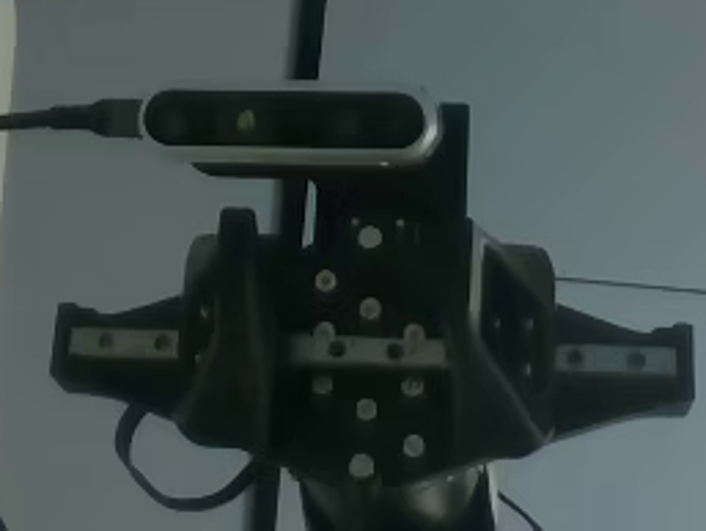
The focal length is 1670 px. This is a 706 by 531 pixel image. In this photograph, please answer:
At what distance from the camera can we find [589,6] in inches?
55.75

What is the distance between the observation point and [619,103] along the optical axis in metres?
1.42

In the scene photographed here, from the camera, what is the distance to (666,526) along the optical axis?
56.23 inches

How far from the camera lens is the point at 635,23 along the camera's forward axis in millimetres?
1419

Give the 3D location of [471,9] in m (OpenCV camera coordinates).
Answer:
(0.100, -0.217, 1.410)

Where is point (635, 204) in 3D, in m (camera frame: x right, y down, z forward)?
(0.240, -0.052, 1.423)

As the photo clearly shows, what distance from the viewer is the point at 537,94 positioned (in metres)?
1.42

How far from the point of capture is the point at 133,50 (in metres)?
1.40

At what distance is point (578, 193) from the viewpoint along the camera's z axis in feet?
4.66

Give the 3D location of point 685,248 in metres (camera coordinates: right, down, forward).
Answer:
(0.282, -0.014, 1.427)

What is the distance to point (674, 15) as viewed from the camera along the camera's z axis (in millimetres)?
1421

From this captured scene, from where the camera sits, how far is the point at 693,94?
4.672 ft
